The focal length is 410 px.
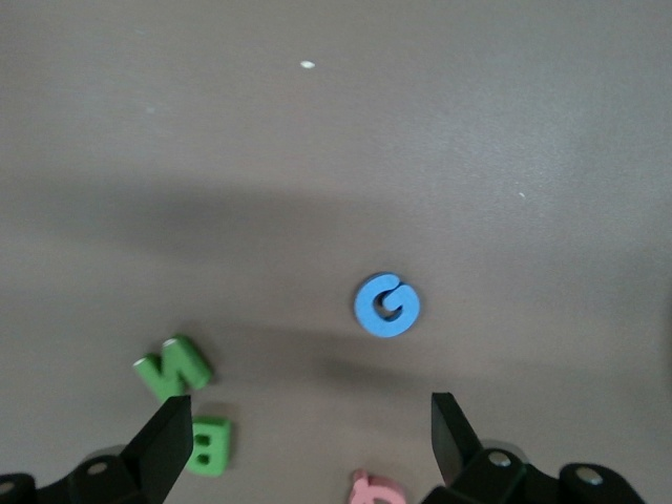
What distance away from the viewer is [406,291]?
0.667 feet

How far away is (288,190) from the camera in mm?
205

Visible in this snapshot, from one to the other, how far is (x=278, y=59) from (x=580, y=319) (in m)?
0.20

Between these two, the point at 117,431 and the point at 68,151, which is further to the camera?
the point at 117,431

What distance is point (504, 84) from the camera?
191mm

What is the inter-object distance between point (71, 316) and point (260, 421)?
12.0 centimetres

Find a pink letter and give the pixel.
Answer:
[378,490]

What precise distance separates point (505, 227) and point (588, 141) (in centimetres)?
5.6

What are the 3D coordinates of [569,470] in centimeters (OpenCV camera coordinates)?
(5.6, 5.3, 9.7)

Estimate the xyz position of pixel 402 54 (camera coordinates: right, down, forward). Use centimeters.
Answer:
(3.1, -9.5, 19.2)

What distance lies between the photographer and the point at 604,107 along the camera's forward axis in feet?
0.63

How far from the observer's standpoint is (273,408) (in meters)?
0.23

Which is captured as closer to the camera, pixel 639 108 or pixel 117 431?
pixel 639 108

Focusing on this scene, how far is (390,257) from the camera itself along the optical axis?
20.8 centimetres

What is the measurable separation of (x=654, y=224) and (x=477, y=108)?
105 millimetres

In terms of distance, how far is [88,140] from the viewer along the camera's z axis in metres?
0.21

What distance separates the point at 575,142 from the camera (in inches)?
7.63
